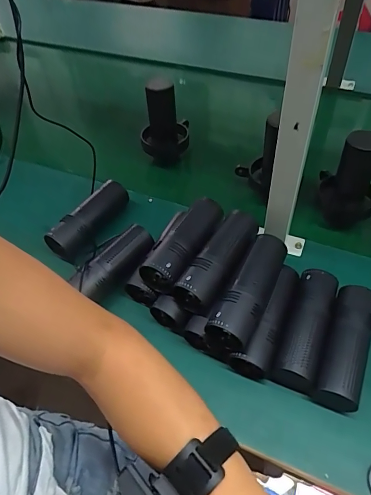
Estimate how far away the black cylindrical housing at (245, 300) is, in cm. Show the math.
Endpoints: (274, 236), (218, 350)
Real span ≈ 17.3 cm
Span in the image = √((274 − 218)² + (350 − 236)²) = 127 px
Focal length ≈ 380 px
Distance from the camera = focal length × real span ÷ span in the image = 380 × 17.3 ÷ 127 = 51.8 cm
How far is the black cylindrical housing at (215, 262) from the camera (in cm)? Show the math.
Endpoints: (250, 215), (183, 308)
Real span ≈ 16.4 cm
Span in the image = √((250 − 183)² + (308 − 215)²) = 115 px
Distance from the camera = focal length × real span ÷ span in the image = 380 × 16.4 ÷ 115 = 54.2 cm
